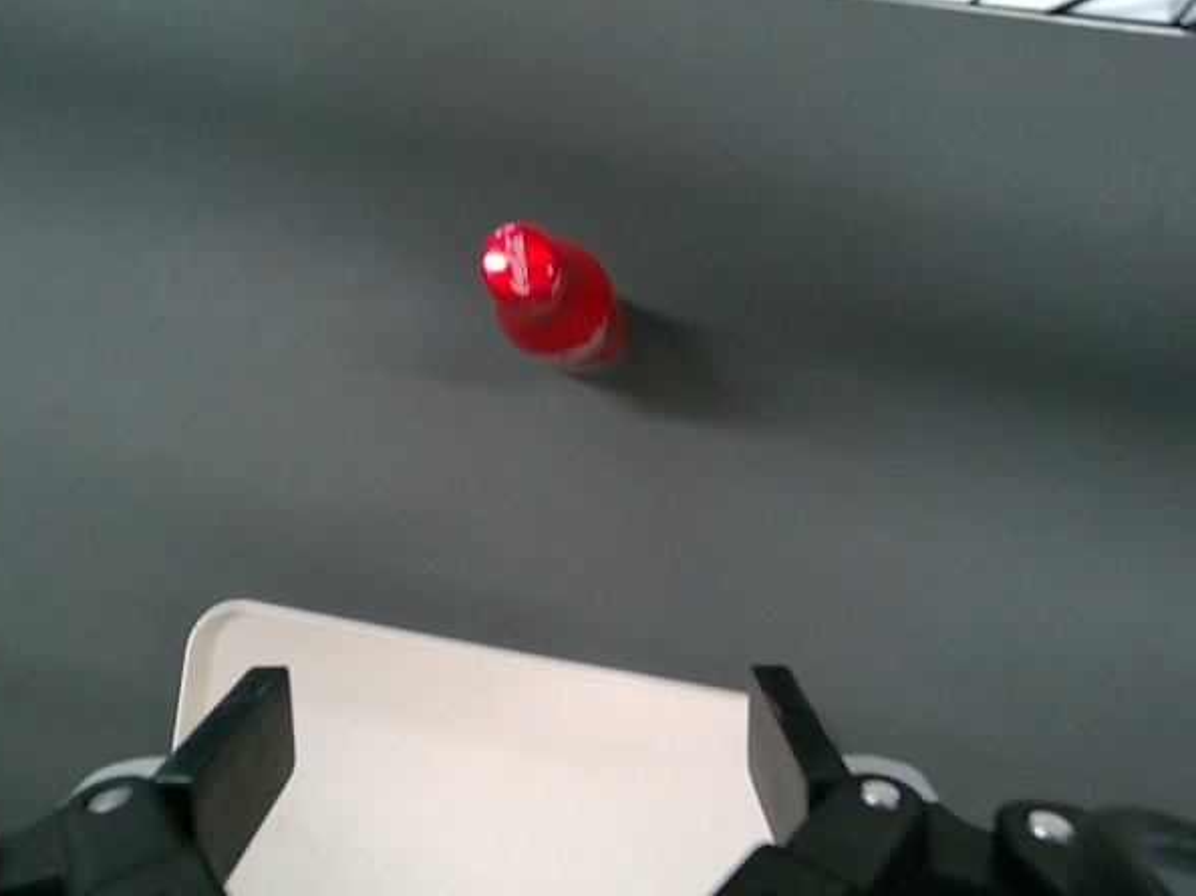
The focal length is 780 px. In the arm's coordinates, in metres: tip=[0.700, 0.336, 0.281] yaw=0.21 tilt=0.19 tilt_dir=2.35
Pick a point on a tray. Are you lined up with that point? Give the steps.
Tray: pixel (492, 776)
Going straight down, the gripper lands at: (602, 524)
Gap right in the image ≈ -0.067 m
Gap up in the image ≈ -0.146 m
Image right, in the arm's axes = (cos(yaw), sin(yaw)) = (cos(0.21), sin(0.21)) = (0.978, 0.208)
Image up, in the arm's axes = (-sin(yaw), cos(yaw)) = (-0.208, 0.978)
Move = gap right × image right + gap up × image up = -0.067 × (0.978, 0.208) + (-0.146) × (-0.208, 0.978) = (-0.035, -0.157) m
Target = tip + move = (0.700, 0.336) + (-0.035, -0.157) = (0.665, 0.179) m
Length of the move = √((-0.035)² + (-0.157)²) = 0.161 m
Lined up (within 0.02 m)? 0.161 ≥ 0.02, so no
